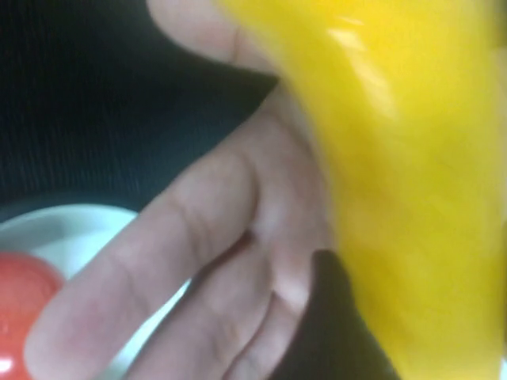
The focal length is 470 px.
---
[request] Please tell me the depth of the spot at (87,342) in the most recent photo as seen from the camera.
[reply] ~99mm
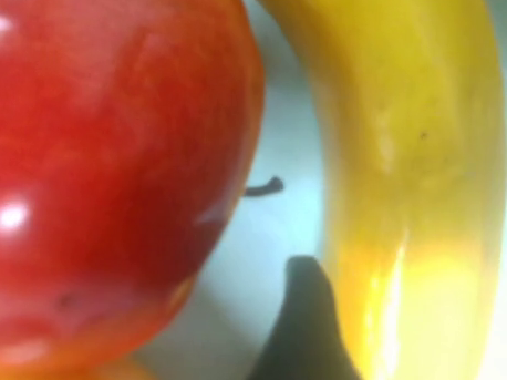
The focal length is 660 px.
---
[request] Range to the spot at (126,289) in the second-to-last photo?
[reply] ~104mm
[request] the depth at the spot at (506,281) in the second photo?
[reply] ~159mm
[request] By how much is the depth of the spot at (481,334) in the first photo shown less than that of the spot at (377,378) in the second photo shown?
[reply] 25mm
